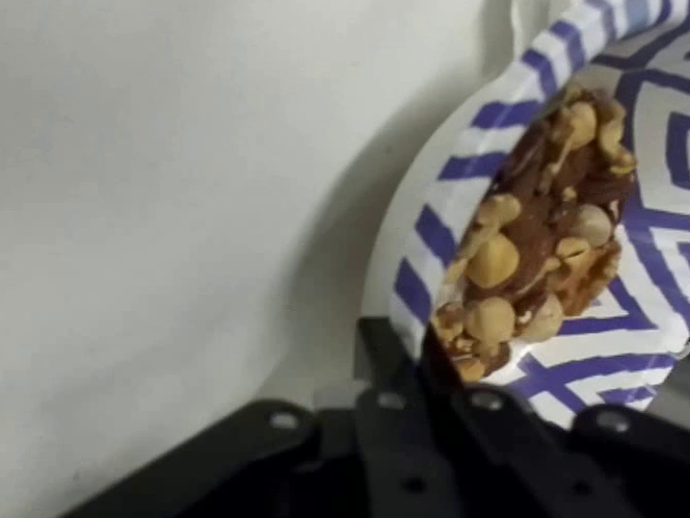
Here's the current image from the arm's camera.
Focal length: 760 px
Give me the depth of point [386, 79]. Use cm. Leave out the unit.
18.5
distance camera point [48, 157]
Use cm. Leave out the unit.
12.1
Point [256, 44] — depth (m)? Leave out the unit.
0.150
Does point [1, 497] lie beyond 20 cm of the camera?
no
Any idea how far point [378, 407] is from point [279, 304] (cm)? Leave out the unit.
5.7
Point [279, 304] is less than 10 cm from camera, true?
no
